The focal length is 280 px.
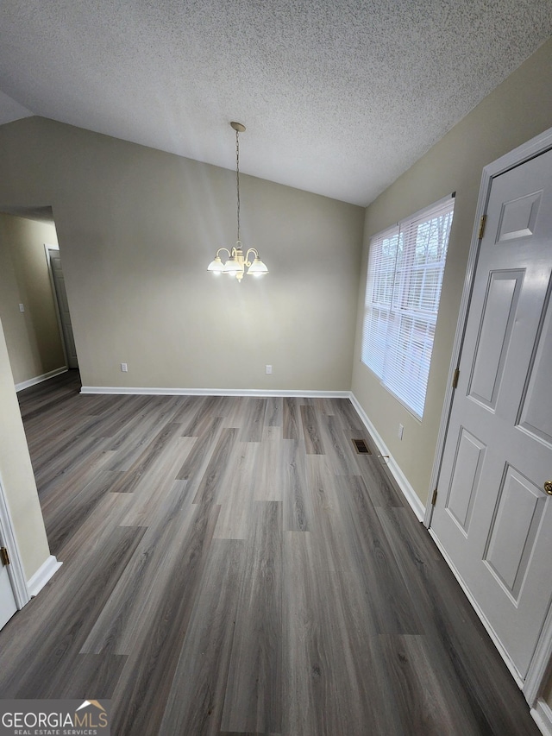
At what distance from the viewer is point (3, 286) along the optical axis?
161 inches

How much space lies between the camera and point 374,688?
44.3 inches

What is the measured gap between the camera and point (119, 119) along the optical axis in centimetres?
288

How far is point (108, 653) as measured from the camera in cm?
122

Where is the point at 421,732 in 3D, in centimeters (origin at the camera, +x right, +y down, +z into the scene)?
(52, 132, 101)

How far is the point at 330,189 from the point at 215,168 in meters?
1.49

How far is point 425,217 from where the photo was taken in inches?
80.8

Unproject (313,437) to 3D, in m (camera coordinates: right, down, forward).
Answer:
(0.41, 0.76, 3.09)

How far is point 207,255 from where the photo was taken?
148 inches

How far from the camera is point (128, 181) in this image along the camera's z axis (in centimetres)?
354

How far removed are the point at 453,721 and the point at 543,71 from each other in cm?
247

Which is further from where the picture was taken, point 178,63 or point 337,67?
point 178,63

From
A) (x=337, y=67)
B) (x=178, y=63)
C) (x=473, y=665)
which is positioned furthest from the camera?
(x=178, y=63)

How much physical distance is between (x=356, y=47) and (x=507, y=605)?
2619 mm

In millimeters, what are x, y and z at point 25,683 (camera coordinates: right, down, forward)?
(-993, 1251, 1112)

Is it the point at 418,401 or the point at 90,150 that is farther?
the point at 90,150

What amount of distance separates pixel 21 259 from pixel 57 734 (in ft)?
17.9

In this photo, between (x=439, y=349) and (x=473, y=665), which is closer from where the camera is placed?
(x=473, y=665)

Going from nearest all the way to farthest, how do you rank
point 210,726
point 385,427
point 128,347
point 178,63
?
point 210,726
point 178,63
point 385,427
point 128,347

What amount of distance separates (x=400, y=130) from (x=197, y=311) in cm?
294

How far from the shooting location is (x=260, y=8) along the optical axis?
126 cm

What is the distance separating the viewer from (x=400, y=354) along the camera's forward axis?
2475mm

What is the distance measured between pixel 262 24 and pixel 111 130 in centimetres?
285
